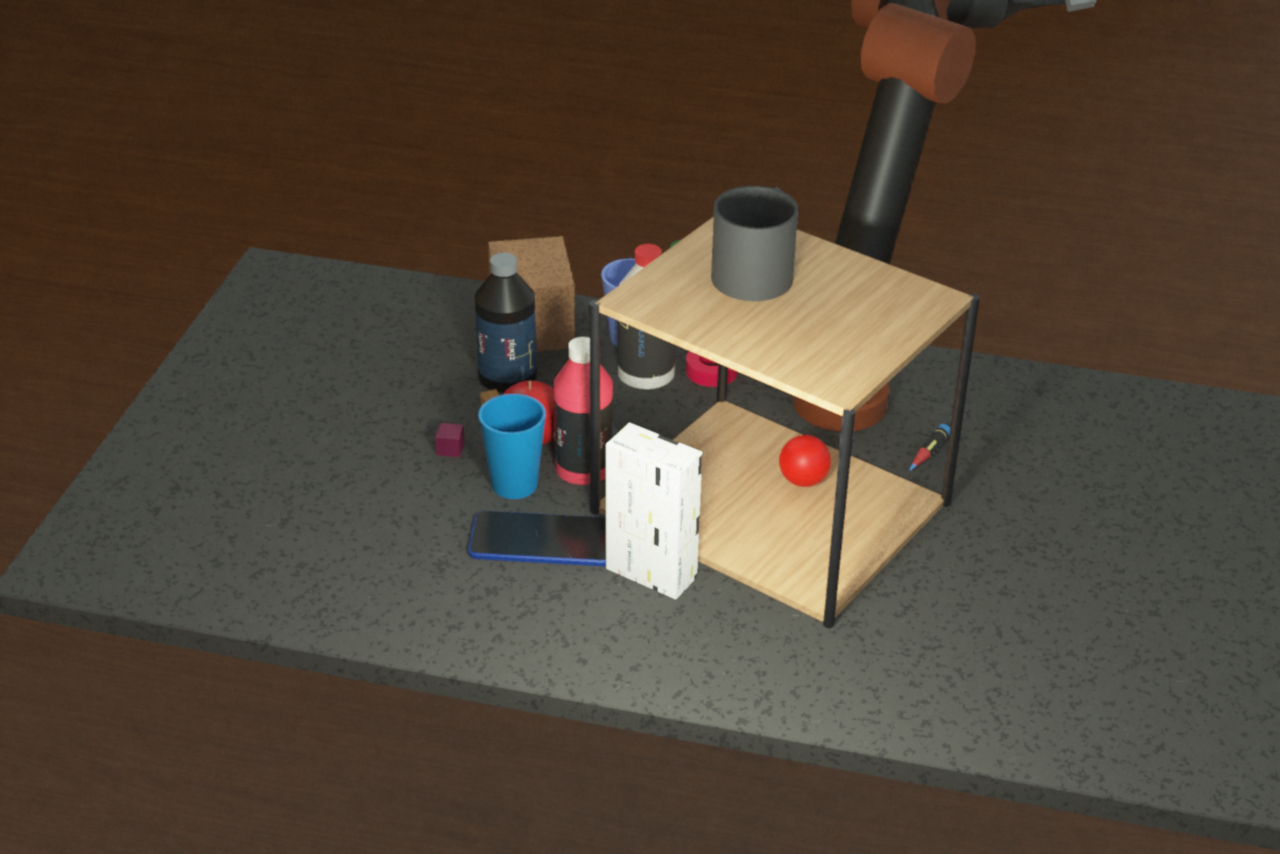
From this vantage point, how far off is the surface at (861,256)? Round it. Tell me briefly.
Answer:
About 2.0 m.
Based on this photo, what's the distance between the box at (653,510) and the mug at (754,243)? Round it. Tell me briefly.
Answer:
0.3 m
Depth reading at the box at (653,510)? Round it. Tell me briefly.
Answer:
Estimated at 2.0 m.
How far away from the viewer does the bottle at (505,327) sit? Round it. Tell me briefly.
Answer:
2.2 m from the camera.
